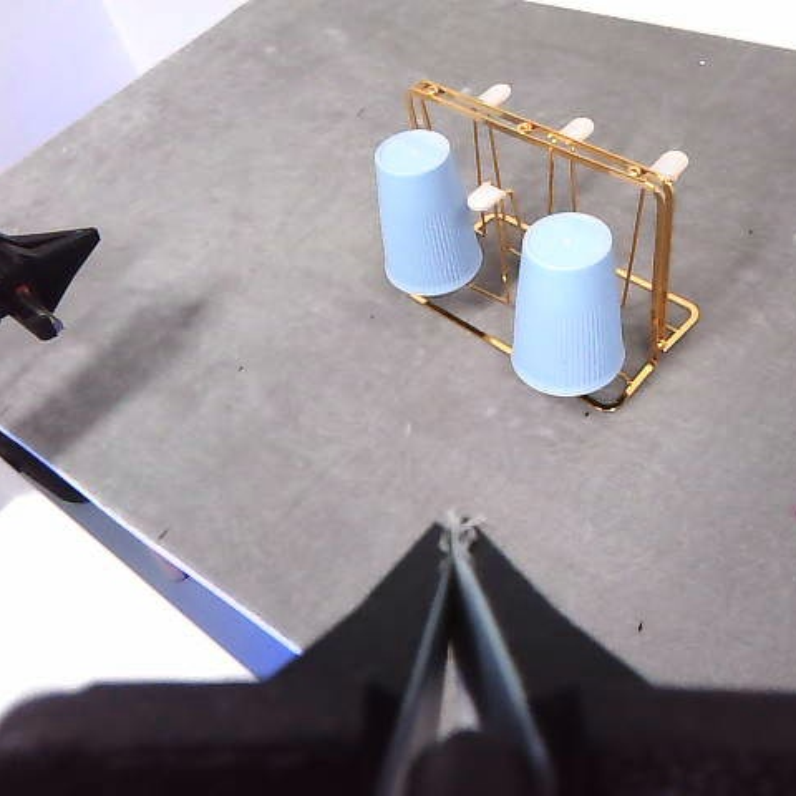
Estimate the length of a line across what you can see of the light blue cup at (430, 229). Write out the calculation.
Actual span ≈ 11.7 cm
Edge pixels: (420, 130), (437, 294)
Span in pixels = √((437 − 420)² + (294 − 130)²) = 165 px
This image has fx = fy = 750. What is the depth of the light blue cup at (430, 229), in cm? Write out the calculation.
Distance from the camera = focal length × actual span / span in pixels = 750 × 11.7 / 165 = 53.2 cm
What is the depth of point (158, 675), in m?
0.49
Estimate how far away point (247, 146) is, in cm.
82.9
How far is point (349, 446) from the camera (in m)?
0.58
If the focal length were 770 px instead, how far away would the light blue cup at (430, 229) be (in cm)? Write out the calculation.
Distance from the camera = focal length × actual span / span in pixels = 770 × 11.7 / 165 = 54.6 cm
